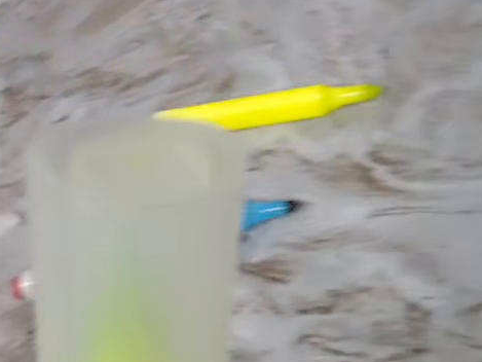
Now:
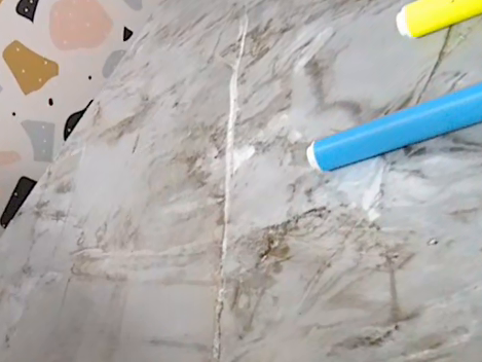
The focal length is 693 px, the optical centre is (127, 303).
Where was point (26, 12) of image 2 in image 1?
out of view
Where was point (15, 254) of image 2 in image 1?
out of view
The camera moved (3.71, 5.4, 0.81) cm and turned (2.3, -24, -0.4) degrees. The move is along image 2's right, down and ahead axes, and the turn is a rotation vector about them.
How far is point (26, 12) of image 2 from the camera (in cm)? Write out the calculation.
Match in image 1: out of view, so can't triangulate
Depth by eye ≈ 65.5 cm
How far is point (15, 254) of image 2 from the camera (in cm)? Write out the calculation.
Match in image 1: out of view, so can't triangulate
Depth by eye ≈ 60.6 cm
